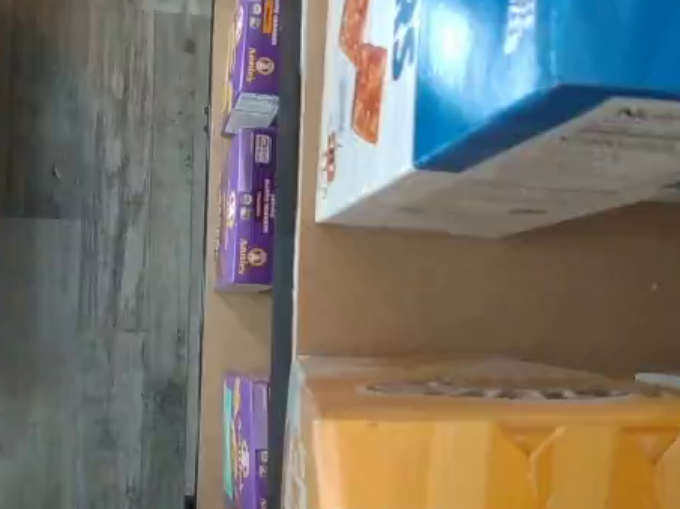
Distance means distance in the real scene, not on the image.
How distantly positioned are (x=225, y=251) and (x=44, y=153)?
0.311 meters

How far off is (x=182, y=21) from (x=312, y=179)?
2.584 ft

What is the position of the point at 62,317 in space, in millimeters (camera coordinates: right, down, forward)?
(-313, 71, 1019)

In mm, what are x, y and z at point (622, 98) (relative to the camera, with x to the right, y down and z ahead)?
(44, -24, 143)

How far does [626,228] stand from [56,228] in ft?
2.584

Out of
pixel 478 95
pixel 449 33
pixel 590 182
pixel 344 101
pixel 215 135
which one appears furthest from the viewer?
pixel 215 135

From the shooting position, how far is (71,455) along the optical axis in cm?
101.0

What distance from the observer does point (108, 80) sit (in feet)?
3.442

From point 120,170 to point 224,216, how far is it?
0.228m

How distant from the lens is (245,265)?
31.16 inches

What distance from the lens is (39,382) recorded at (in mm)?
1009

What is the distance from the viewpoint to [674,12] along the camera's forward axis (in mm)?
136

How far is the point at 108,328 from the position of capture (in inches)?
40.49

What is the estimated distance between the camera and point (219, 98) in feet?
3.261

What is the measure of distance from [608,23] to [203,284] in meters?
0.907

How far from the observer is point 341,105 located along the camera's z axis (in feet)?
0.991

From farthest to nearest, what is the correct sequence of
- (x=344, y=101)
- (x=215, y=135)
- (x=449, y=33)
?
(x=215, y=135), (x=344, y=101), (x=449, y=33)

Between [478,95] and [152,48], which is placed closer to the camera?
[478,95]

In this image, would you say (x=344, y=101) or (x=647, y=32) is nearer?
(x=647, y=32)

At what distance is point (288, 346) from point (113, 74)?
0.774 m

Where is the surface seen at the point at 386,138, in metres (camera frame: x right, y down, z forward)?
(0.012, -0.031, 0.240)

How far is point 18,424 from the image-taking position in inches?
39.41

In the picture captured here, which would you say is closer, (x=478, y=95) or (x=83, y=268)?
(x=478, y=95)
